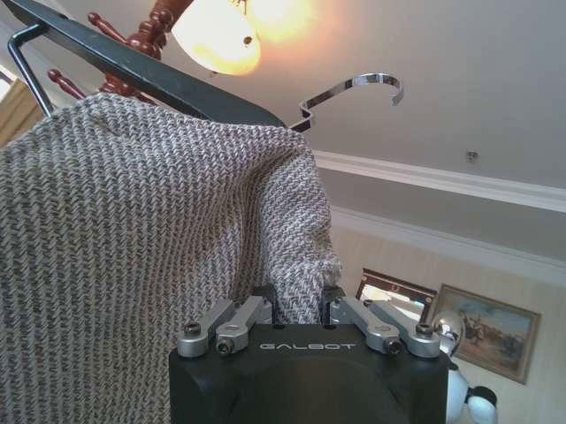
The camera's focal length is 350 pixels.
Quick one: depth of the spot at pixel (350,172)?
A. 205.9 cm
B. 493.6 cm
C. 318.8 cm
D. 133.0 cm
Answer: C
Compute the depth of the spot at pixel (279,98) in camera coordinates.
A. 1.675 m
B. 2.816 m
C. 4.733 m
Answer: B
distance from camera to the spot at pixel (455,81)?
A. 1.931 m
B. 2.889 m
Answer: A
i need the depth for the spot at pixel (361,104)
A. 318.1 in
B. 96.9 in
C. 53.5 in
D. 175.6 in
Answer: B
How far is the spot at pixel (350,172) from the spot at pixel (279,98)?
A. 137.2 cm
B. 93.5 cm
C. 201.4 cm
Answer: B
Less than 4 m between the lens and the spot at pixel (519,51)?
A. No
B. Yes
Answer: B
